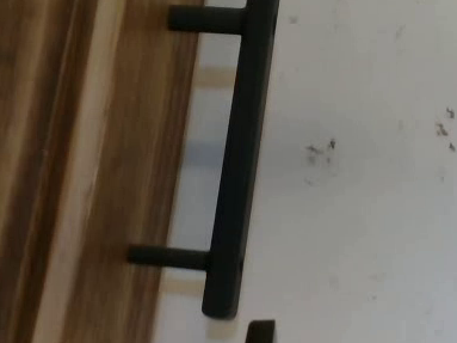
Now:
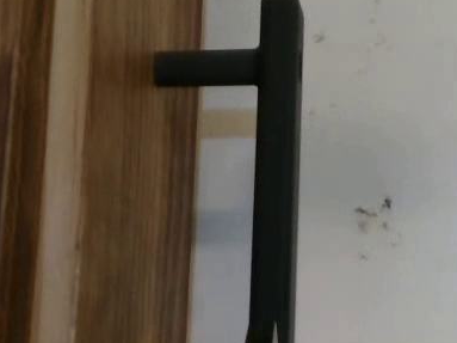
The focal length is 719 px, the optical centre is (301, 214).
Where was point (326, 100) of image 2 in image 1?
[293, 66]
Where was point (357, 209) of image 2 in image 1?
[308, 147]
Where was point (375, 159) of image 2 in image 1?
[326, 111]
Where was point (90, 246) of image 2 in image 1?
[113, 117]
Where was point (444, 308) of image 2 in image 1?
[366, 224]
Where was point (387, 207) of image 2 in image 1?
[331, 147]
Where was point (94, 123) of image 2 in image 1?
[125, 35]
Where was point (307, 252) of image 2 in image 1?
[267, 176]
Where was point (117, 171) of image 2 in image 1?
[135, 76]
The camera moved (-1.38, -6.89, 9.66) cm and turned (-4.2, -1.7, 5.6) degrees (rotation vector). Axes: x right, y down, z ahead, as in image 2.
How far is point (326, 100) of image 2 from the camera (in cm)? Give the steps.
In image 1: (293, 66)
Lens distortion: small
Corrected for the turn = (293, 66) rotated by (4.2, 1.7, -5.6) degrees = (297, 11)
Shift in y = 11 - 100 = -89 px
Pixels from centre = 11 - 214 = -203 px
Depth = (focal length * move down - pixels from centre * move ahead) / shift = (719 * (-6.89) - (-203) * 9.66) / (-89) = (-4953.91 - (-1960.98)) / (-89) = -2992.93 / (-89) = 33.6 cm
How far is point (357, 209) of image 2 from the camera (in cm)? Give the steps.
In image 1: (308, 147)
Lens distortion: small
Corrected for the turn = (308, 147) rotated by (4.2, 1.7, -5.6) degrees = (320, 92)
Shift in y = 92 - 209 = -117 px
Pixels from centre = 92 - 214 = -122 px
Depth = (focal length * move down - pixels from centre * move ahead) / shift = (719 * (-6.89) - (-122) * 9.66) / (-117) = (-4953.91 - (-1178.52)) / (-117) = -3775.39 / (-117) = 32.3 cm
